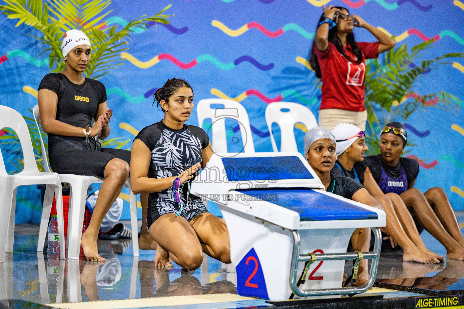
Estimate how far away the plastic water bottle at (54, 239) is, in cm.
809.4
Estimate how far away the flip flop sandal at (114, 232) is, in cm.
1012.5
